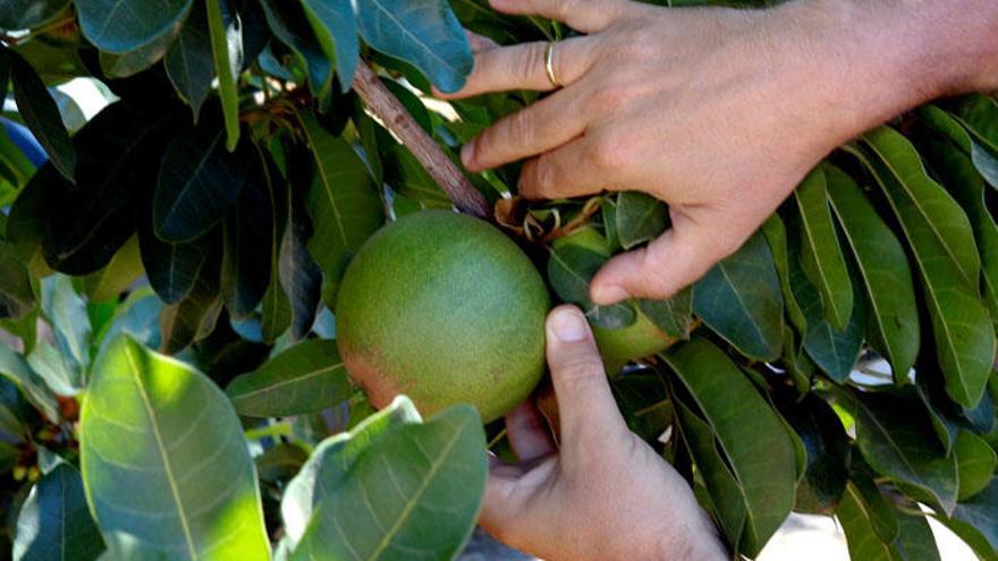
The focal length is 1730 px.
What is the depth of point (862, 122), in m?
0.815
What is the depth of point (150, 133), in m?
0.948
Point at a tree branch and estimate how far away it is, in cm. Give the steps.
Location: (420, 144)
Edges: (357, 66), (487, 219)
Size in the image = sqrt((487 - 357)**2 + (219 - 66)**2) = 201 px
Actual size ~ 9.8 cm
Depth = focal length * actual size / size in the image = 1730 * 9.8 / 201 = 84.3 cm
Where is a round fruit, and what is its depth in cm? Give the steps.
Location: (442, 315)
Edges: (345, 274), (542, 356)
Size in the image = sqrt((542 - 345)**2 + (356 - 274)**2) = 213 px
Actual size ~ 9.9 cm
Depth = focal length * actual size / size in the image = 1730 * 9.9 / 213 = 80.4 cm
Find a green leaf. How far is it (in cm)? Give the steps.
Location: (878, 273)
Edges: (828, 164), (910, 368)
Size in the image = sqrt((910 - 828)**2 + (368 - 164)**2) = 220 px
Actual size ~ 10.9 cm
Depth = focal length * actual size / size in the image = 1730 * 10.9 / 220 = 85.7 cm
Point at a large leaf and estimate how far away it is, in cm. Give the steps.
Location: (741, 434)
Edges: (698, 339), (781, 523)
Size in the image = sqrt((781 - 698)**2 + (523 - 339)**2) = 202 px
Actual size ~ 10.0 cm
Depth = focal length * actual size / size in the image = 1730 * 10.0 / 202 = 85.6 cm
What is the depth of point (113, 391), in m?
0.562
